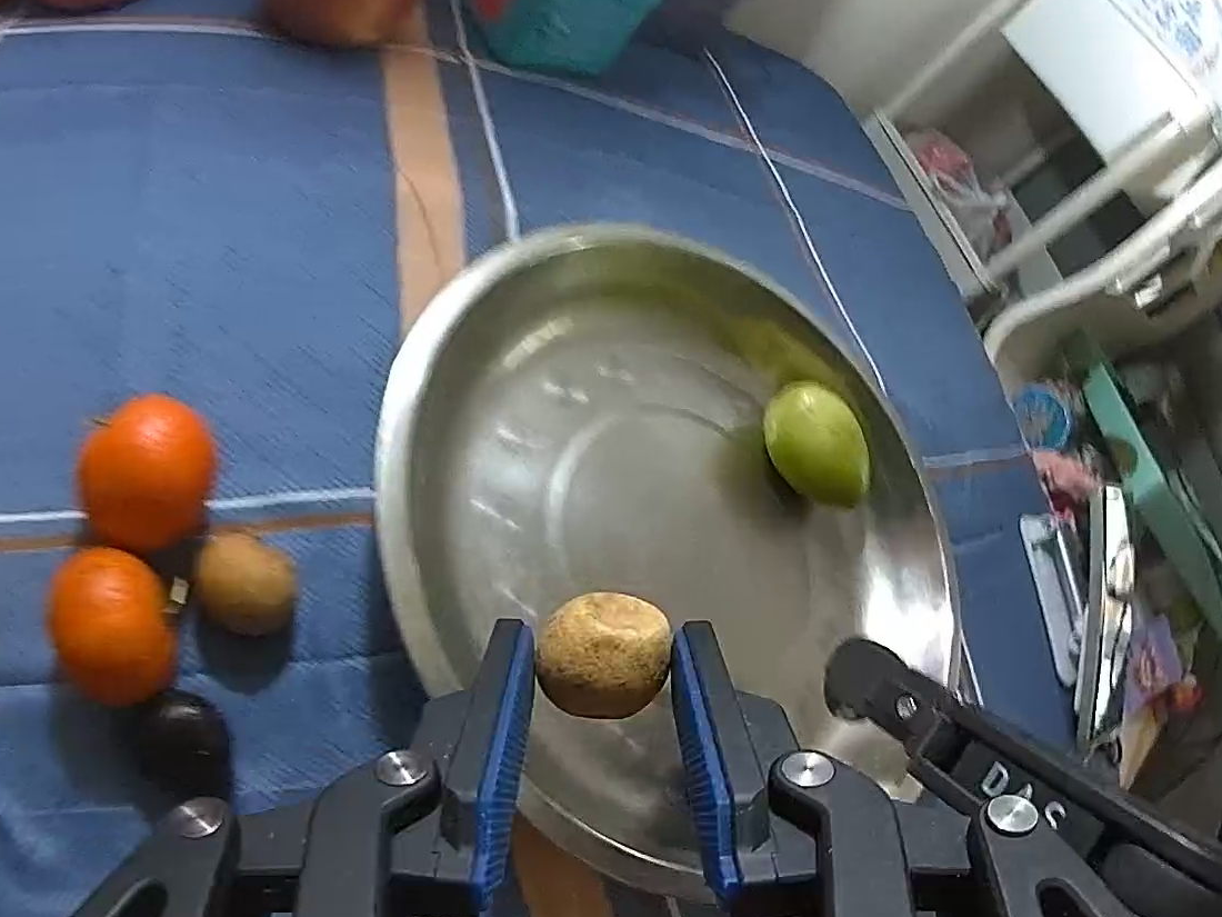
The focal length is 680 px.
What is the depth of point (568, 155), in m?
0.291
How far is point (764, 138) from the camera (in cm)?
40.9
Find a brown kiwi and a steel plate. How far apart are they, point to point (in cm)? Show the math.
Brown kiwi: pixel (603, 653), depth ≈ 11.3 cm
Steel plate: pixel (462, 389), depth ≈ 20.3 cm
Offset in the image plane ≈ 6.8 cm
Depth offset = 20.3 - 11.3 = 9.0 cm
Distance = sqrt(offset in the image plane^2 + depth offset^2) = sqrt(6.8^2 + 9.0^2) = 11.3 cm
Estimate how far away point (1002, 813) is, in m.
0.062
